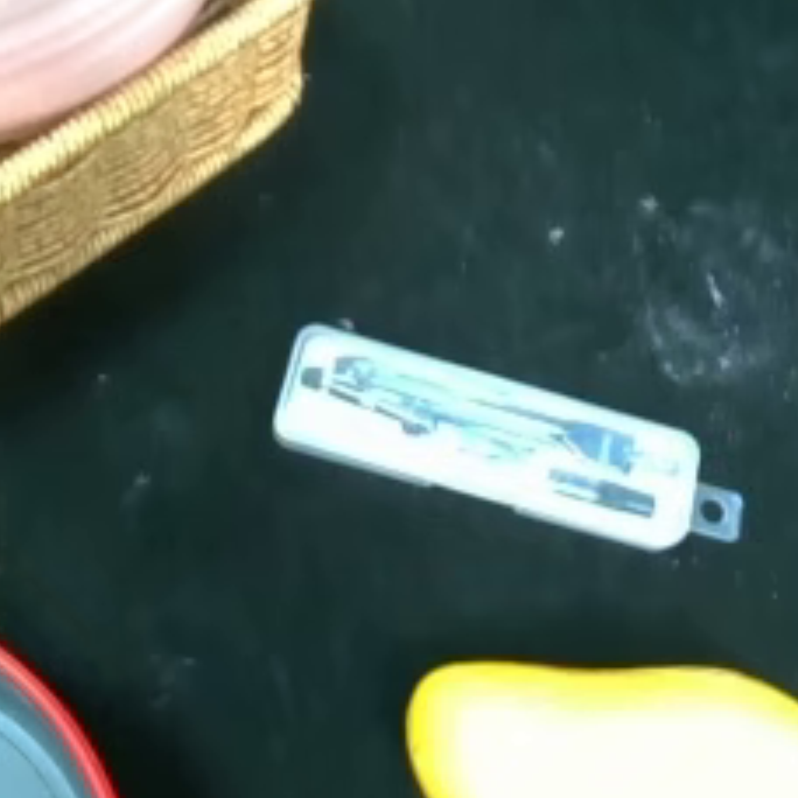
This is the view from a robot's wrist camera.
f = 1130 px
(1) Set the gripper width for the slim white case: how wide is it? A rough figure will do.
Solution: 4 cm
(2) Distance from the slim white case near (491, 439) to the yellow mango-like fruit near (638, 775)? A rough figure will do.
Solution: 11 cm
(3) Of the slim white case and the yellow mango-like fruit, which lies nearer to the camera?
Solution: the yellow mango-like fruit
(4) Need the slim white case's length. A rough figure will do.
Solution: 15 cm
